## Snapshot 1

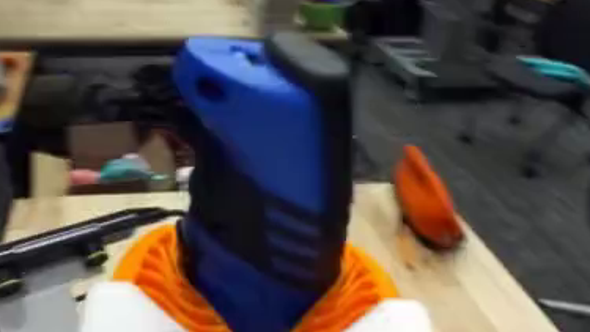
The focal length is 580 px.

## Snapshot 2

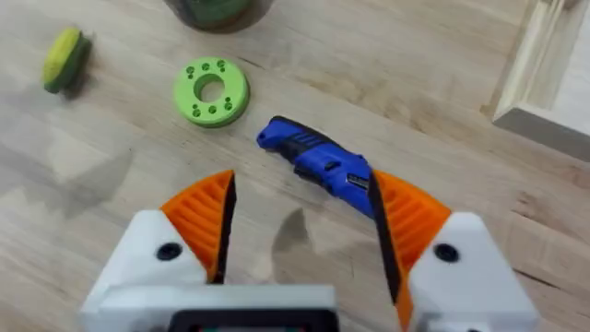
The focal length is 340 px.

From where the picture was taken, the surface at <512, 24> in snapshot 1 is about 4.02 m away.
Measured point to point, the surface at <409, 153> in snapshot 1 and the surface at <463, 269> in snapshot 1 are 0.24 m apart.
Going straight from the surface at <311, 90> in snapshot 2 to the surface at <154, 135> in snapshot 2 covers 0.20 m.
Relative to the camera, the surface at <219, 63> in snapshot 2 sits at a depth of 0.42 m.
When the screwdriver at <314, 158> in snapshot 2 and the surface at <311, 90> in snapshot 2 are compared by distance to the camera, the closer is the screwdriver at <314, 158> in snapshot 2.
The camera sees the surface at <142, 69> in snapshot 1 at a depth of 2.88 m.
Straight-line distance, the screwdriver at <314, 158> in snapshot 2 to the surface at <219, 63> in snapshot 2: 0.17 m.
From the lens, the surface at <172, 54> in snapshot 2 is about 0.44 m away.
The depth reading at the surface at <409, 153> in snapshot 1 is 1.05 m.
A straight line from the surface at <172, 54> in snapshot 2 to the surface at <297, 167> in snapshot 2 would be 0.23 m long.
